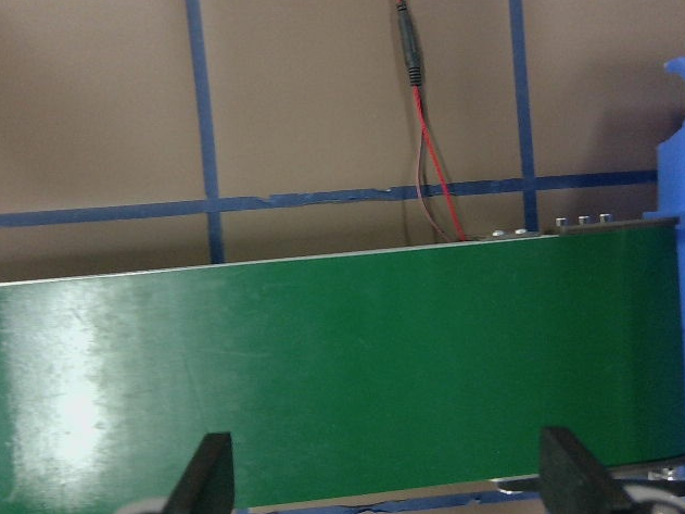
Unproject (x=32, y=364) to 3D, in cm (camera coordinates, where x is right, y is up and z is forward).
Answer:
(-18.3, -6.3, 29.7)

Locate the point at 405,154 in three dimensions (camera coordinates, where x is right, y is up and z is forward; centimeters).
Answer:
(4.6, 7.5, 36.9)

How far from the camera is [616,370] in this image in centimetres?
30.9

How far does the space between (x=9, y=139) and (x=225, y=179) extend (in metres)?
0.16

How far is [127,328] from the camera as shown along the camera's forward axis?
0.30 metres

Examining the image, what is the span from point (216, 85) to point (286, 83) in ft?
0.16

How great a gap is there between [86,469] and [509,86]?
1.250ft

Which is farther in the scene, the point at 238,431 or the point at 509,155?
the point at 509,155

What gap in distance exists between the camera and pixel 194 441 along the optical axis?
302 millimetres

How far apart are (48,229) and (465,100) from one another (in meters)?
0.32

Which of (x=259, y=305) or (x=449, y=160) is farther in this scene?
(x=449, y=160)

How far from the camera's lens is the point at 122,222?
36.5cm

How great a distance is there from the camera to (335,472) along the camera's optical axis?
0.998ft

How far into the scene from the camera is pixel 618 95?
371mm

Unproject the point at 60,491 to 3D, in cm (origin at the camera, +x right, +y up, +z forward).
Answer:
(-16.9, -14.0, 30.1)

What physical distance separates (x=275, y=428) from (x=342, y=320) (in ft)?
0.25

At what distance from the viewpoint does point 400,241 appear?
1.222 feet

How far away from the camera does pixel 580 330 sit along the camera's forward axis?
30.7 cm

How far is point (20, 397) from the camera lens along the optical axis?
298mm

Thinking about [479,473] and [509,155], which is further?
[509,155]

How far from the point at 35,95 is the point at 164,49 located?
3.84 inches
